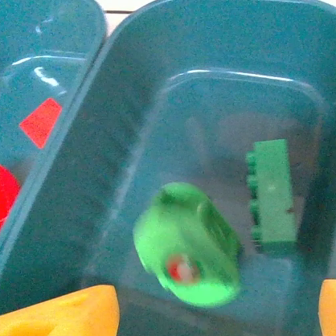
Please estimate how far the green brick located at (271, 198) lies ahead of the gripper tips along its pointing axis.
approx. 9.1 cm
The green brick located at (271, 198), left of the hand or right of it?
right
